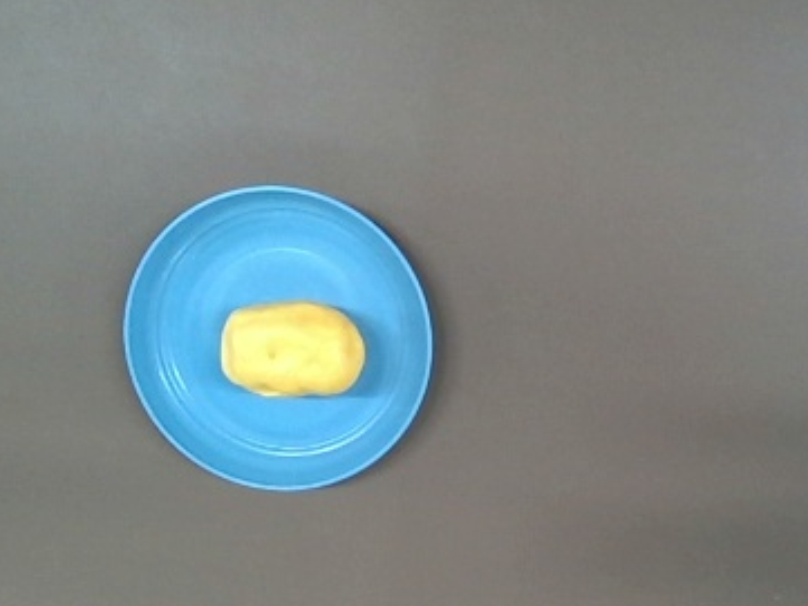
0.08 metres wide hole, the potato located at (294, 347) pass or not Yes.
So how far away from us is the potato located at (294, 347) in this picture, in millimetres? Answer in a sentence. The potato located at (294, 347) lies at roughly 521 millimetres from the camera.
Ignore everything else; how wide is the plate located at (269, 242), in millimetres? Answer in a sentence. The width across the plate located at (269, 242) works out to 196 millimetres.
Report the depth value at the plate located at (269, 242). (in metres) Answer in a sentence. The distance from the camera to the plate located at (269, 242) is 0.557 metres.
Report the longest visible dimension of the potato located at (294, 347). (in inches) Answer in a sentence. The overall length of the potato located at (294, 347) works out to 3.4 inches.
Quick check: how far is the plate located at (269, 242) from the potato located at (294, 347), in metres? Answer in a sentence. The real-world distance between the plate located at (269, 242) and the potato located at (294, 347) is approximately 0.081 metres.
